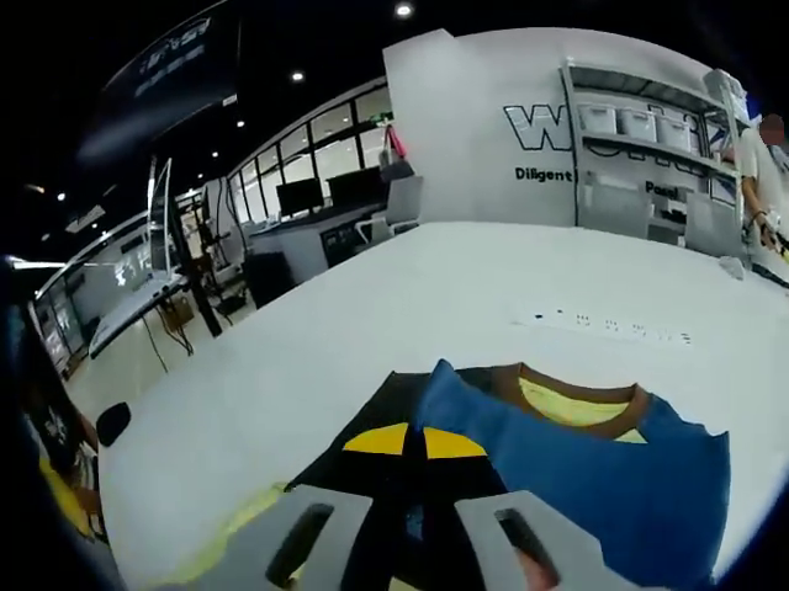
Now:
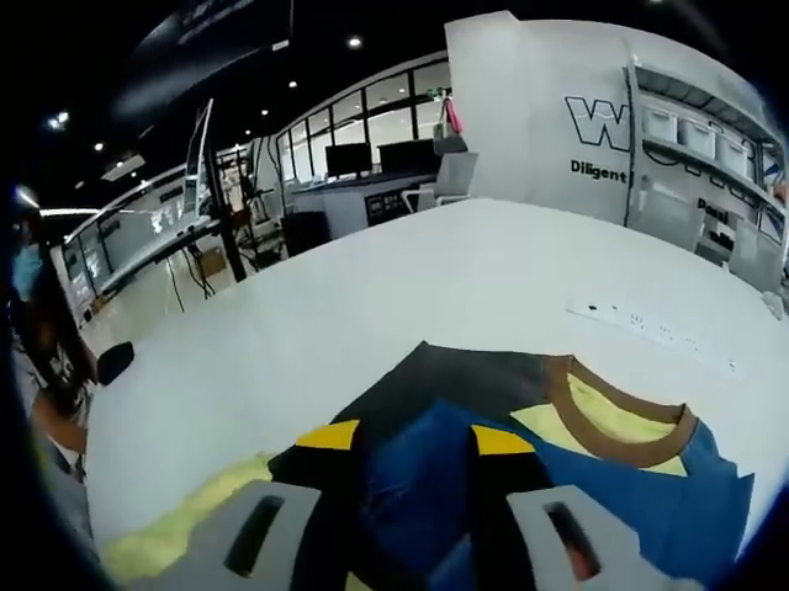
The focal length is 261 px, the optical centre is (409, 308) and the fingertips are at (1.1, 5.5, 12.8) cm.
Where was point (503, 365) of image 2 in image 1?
[463, 380]
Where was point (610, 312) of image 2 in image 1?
[556, 316]
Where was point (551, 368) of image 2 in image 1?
[503, 377]
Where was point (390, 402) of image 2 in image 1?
[372, 427]
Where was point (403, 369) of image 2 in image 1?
[379, 398]
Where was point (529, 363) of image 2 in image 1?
[484, 376]
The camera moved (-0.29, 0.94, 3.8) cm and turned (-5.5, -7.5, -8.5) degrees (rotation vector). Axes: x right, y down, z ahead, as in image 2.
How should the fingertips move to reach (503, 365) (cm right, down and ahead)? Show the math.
Match in image 1: (463, 380)
Lens distortion: too large to triangulate
Depth ≈ 18.6 cm
Right of the camera ≈ 7.1 cm
Down from the camera ≈ 4.3 cm
From the fingertips = (right, down, depth) - fingertips = (7.1, 4.3, 18.6) - (1.1, 5.5, 12.8) = (6.0, -1.2, 5.8) cm
Between the fingers? no
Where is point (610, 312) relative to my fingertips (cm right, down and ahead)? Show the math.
Match in image 1: (556, 316)
Lens distortion: too large to triangulate
Depth ≈ 23.1 cm
Right of the camera ≈ 22.8 cm
Down from the camera ≈ 0.4 cm
From the fingertips = (right, down, depth) - fingertips = (22.8, 0.4, 23.1) - (1.1, 5.5, 12.8) = (21.7, -5.1, 10.3) cm
Between the fingers? no
